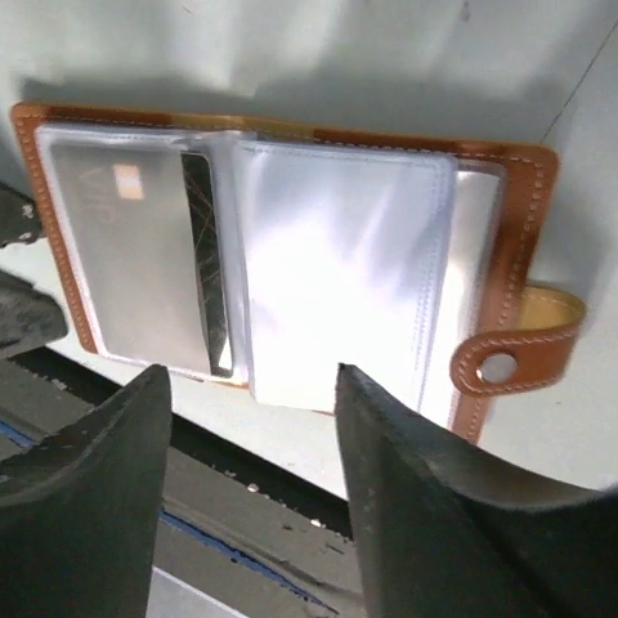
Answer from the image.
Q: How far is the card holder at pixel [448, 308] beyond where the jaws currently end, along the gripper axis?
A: 0.022 metres
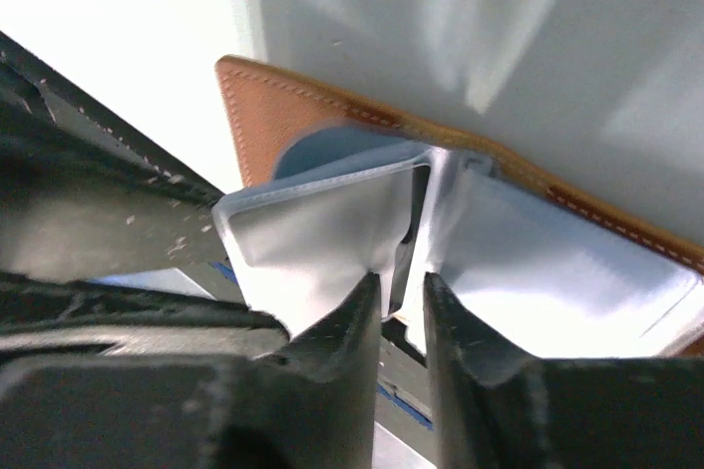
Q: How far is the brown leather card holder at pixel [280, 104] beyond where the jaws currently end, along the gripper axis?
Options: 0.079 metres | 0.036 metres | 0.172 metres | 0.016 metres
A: 0.036 metres
